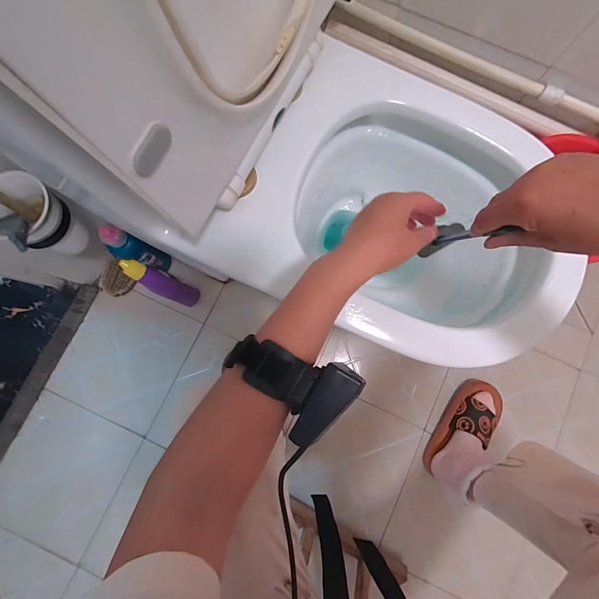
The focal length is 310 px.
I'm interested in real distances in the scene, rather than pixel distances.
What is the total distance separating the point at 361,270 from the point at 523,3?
0.632 m

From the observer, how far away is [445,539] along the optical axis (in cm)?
70.5

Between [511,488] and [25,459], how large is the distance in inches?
38.36

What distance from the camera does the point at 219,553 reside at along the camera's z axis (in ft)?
0.717

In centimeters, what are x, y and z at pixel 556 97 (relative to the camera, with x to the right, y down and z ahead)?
(48.6, -38.2, 58.2)

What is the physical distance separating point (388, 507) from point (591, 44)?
972 mm

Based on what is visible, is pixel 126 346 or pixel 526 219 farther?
pixel 126 346

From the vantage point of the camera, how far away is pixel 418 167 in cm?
50.7

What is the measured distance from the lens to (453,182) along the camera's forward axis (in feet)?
1.622

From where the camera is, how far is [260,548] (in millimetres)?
290

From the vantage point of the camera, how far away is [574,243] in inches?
7.85

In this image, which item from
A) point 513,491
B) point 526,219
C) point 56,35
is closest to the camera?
point 56,35

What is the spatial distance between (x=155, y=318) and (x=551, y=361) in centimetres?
98.0

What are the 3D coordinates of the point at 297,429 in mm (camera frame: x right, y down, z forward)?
(-2, 104, 248)

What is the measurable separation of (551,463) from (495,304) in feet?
1.056

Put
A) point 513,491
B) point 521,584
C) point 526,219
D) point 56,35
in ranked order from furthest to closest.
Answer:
point 521,584 → point 513,491 → point 526,219 → point 56,35

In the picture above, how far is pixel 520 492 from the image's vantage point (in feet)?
1.592

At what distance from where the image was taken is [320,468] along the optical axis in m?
0.735

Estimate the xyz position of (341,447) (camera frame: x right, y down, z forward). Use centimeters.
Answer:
(10.2, 36.0, 74.9)

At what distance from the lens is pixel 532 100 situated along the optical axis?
1.992 feet

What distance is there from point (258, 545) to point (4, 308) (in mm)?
769

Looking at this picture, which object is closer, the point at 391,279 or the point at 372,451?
the point at 391,279

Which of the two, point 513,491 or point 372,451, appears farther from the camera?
point 372,451
